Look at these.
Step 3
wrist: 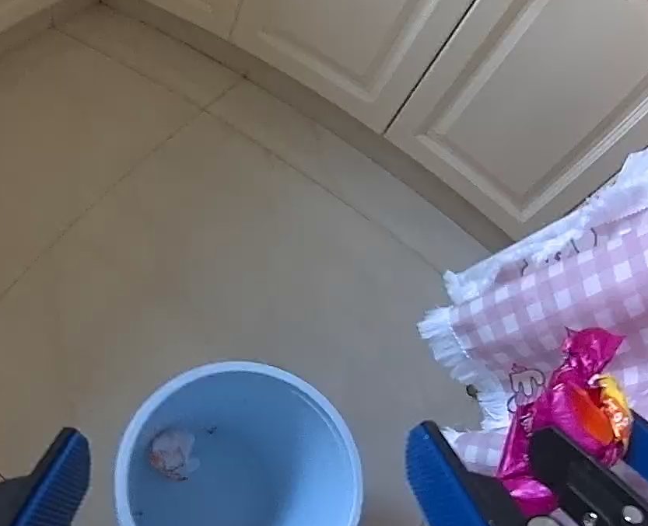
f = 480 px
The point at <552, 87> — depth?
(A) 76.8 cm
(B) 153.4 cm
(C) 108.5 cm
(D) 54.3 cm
(A) 76.8 cm
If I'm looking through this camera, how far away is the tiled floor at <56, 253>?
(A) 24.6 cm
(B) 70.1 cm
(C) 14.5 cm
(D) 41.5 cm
(B) 70.1 cm
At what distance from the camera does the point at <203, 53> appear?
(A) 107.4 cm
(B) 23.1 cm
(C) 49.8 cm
(A) 107.4 cm
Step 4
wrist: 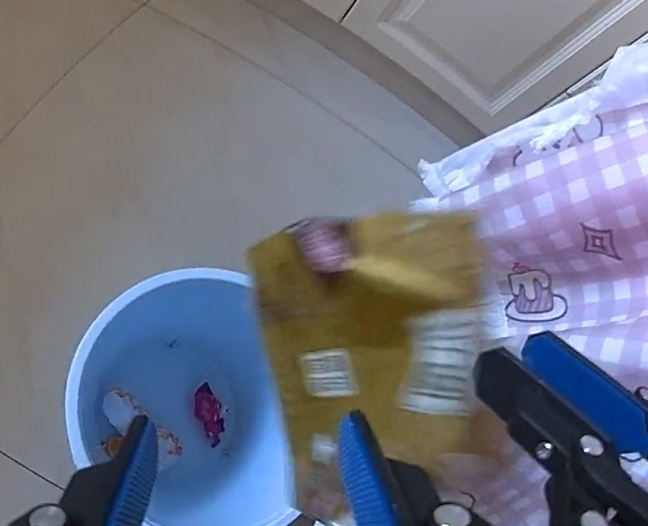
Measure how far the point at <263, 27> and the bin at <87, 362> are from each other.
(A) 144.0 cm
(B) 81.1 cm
(B) 81.1 cm
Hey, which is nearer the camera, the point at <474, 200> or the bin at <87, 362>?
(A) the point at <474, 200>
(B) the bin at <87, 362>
(A) the point at <474, 200>
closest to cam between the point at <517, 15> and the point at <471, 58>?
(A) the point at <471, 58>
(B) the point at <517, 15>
(B) the point at <517, 15>
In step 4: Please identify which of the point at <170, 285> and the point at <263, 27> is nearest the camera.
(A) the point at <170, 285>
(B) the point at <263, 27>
(A) the point at <170, 285>
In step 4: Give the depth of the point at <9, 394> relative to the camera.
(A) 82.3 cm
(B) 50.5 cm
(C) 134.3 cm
(B) 50.5 cm
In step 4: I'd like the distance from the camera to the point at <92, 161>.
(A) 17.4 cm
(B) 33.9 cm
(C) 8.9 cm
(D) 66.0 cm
(D) 66.0 cm
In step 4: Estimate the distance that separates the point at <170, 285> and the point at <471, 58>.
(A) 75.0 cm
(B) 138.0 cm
(A) 75.0 cm
